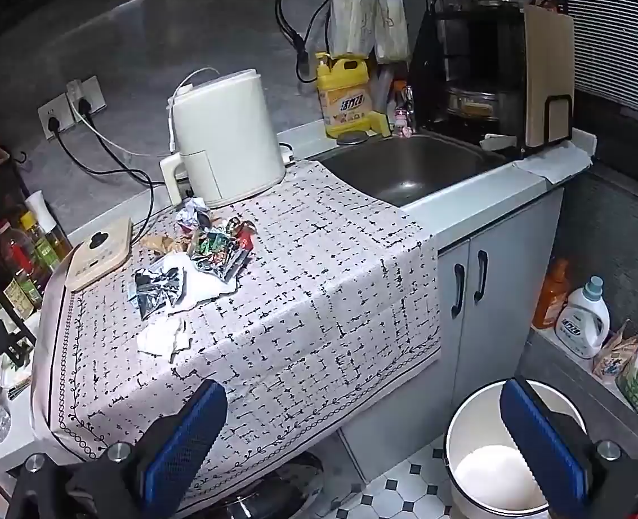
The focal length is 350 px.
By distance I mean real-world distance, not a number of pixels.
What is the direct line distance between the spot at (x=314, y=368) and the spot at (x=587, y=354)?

827 millimetres

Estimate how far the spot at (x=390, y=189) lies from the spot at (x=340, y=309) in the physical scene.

539 millimetres

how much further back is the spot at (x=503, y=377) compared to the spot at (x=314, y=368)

529 millimetres

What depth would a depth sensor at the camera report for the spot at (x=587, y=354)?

755 millimetres

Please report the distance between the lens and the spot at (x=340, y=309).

469 millimetres

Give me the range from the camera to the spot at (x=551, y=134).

587 millimetres

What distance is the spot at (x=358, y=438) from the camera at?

734 millimetres

